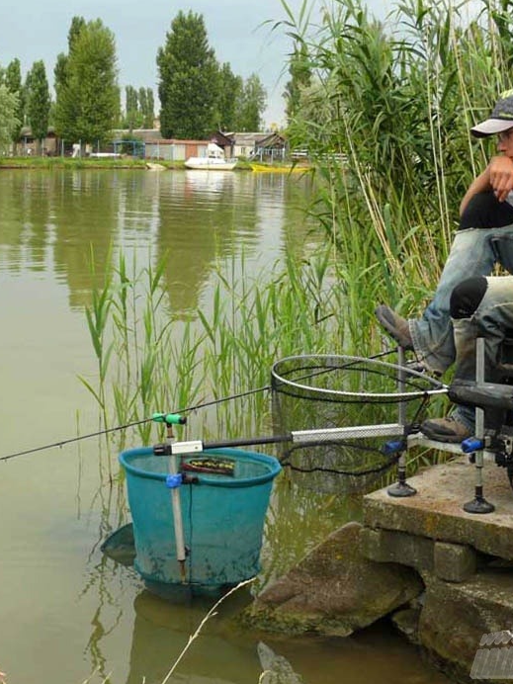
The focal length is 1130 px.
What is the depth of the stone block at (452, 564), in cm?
375.2
